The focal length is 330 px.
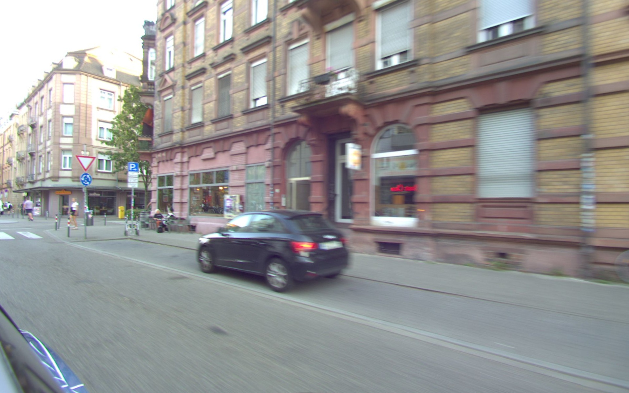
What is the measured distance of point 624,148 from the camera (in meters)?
6.36

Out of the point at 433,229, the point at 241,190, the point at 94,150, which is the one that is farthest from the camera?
the point at 94,150

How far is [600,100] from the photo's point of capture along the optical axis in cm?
659

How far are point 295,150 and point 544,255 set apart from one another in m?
8.76

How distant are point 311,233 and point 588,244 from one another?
5.63 metres

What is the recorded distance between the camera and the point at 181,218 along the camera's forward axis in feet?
55.4

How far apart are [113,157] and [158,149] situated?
16.7 metres

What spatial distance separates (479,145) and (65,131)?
41592mm

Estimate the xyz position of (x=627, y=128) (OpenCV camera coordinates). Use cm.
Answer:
(617, -126, 634)

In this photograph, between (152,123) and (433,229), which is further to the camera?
(152,123)

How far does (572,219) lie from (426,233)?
3.04 metres

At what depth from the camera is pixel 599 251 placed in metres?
6.45

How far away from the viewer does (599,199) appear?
652 centimetres

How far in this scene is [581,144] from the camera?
678 centimetres

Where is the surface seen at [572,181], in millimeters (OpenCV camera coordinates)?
(5498, -279, 6845)

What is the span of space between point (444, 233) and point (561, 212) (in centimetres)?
246

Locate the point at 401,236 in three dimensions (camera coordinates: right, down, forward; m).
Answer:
(2.55, 1.11, 9.10)

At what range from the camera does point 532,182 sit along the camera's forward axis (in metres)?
7.55

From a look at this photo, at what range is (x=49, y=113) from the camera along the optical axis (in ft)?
122

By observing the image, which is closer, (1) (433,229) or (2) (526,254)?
(2) (526,254)

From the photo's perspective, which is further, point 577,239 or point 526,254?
point 526,254

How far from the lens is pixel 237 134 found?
14030 mm

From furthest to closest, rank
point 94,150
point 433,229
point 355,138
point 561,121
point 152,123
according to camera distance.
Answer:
point 94,150, point 152,123, point 355,138, point 433,229, point 561,121
